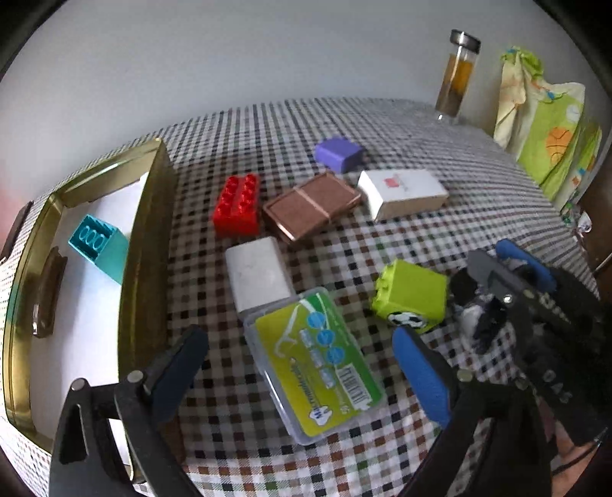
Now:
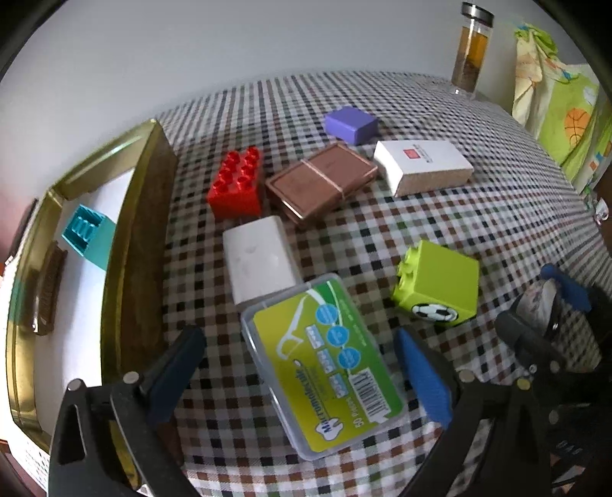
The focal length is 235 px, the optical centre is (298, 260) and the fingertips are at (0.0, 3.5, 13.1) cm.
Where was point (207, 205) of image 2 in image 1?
[208, 224]
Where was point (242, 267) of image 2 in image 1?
[243, 280]
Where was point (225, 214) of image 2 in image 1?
[227, 233]
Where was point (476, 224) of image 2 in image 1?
[448, 244]
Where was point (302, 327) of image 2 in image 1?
[296, 330]
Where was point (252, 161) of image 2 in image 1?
[251, 187]
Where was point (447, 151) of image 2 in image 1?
[424, 180]
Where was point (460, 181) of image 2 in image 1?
[435, 206]
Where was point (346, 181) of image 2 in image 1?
[333, 207]
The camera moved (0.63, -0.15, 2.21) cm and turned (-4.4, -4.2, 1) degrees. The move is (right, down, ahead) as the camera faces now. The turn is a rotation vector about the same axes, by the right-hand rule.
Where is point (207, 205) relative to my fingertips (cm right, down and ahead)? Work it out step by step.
Match in image 1: (208, 224)
Lens distortion: small
With the camera's turn undone = (208, 224) rotated by (4.4, 4.2, -1) degrees = (225, 208)
Shift in x = 225 - 207 = 18 px
Pixels from centre = 225 - 298 = -73 px
Depth = (focal length × move right - pixels from centre × move ahead) / shift = (235 × 0.63 - (-73) × 2.21) / 18 = (148.05 - (-161.33)) / 18 = 309.38 / 18 = 17.2 cm
Right of the camera ≈ -7.2 cm
Down from the camera ≈ -4.3 cm
Offset = (right, down, depth) - fingertips = (-7.2, -4.3, 17.2) - (0.0, 3.5, 13.1) = (-7.2, -7.8, 4.1) cm
Between the fingers? no
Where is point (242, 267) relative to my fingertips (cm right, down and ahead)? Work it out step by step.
Match in image 1: (243, 280)
Lens distortion: small
With the camera's turn undone = (243, 280) rotated by (4.4, 4.2, -1) degrees = (261, 263)
Shift in x = 261 - 242 = 19 px
Pixels from centre = 261 - 298 = -37 px
Depth = (focal length × move right - pixels from centre × move ahead) / shift = (235 × 0.63 - (-37) × 2.21) / 19 = (148.05 - (-81.77)) / 19 = 229.82 / 19 = 12.1 cm
Right of the camera = (x - centre x) × depth / focal length = (242 - 298) × 12.1 / 235 = -2.9 cm
Down from the camera = (y - centre y) × depth / focal length = (267 - 260) × 12.1 / 235 = 0.4 cm
Offset = (right, down, depth) - fingertips = (-2.9, 0.4, 12.1) - (0.0, 3.5, 13.1) = (-2.9, -3.1, -1.0) cm
Between the fingers? no
